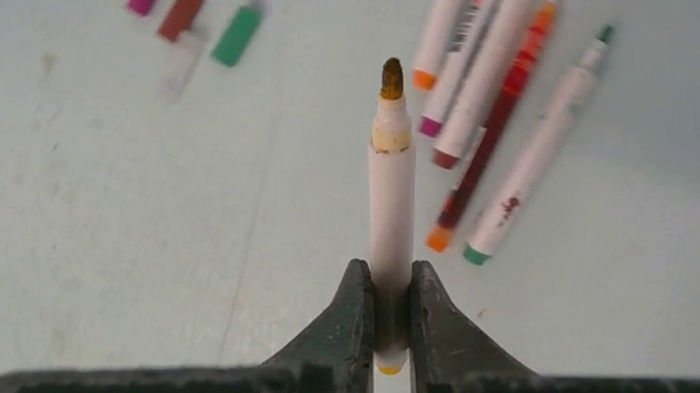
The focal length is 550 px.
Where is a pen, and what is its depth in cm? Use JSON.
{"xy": [580, 79], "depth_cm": 21.9}
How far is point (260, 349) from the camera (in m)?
0.288
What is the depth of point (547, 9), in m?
0.226
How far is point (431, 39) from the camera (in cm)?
23.9
